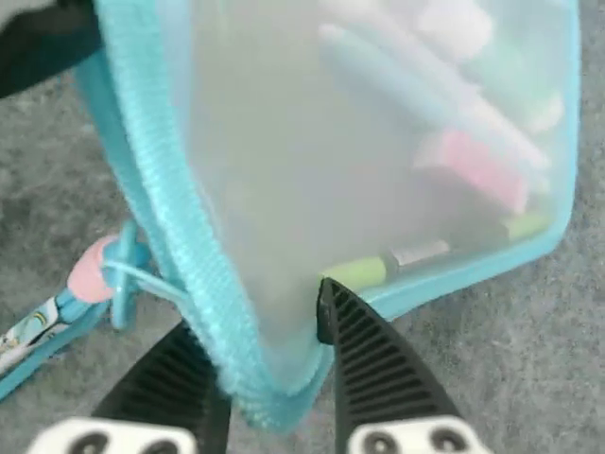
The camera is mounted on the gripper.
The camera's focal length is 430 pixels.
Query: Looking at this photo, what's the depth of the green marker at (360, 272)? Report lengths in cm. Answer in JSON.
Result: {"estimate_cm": 18.2}
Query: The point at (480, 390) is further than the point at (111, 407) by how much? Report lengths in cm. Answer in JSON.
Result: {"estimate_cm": 13.4}
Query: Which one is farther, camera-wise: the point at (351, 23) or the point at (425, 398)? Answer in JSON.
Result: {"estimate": "point at (351, 23)"}
